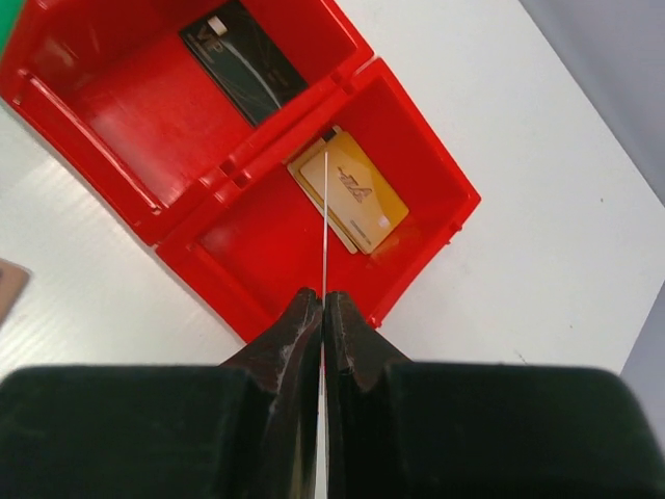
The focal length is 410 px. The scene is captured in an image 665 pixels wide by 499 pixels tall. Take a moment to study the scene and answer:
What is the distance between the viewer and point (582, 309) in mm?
423

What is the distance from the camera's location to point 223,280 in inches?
9.51

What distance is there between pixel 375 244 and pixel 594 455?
28.9 cm

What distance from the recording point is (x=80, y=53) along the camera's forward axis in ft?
0.760

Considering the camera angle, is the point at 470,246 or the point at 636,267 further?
the point at 636,267

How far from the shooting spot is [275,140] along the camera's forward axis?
229mm

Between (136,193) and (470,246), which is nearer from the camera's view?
(136,193)

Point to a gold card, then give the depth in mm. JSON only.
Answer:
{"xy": [353, 191], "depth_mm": 313}

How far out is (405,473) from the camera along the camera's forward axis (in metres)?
0.028

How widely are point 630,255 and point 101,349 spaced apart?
53.1 cm

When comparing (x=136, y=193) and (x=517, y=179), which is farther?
(x=517, y=179)

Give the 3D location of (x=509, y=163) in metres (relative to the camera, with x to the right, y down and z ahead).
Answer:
(0.176, -0.081, 0.397)

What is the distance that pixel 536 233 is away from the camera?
405 millimetres

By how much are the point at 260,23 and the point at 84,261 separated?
0.679 feet

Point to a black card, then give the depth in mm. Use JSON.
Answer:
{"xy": [244, 68], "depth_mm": 295}

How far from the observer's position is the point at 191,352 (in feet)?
0.899

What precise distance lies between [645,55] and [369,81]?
1.164 feet

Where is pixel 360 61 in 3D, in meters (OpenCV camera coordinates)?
(0.018, -0.113, 0.249)

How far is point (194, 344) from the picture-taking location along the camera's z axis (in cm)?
27.5
